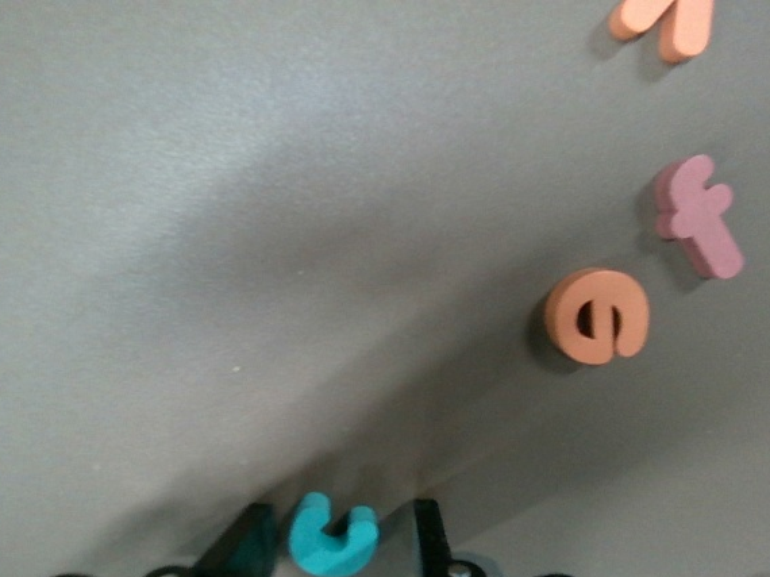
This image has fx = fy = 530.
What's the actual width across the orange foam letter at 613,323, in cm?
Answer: The real width of the orange foam letter at 613,323 is roughly 2.8 cm.
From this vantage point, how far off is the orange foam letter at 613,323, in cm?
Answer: The distance between the camera and the orange foam letter at 613,323 comes out to 14.1 cm.
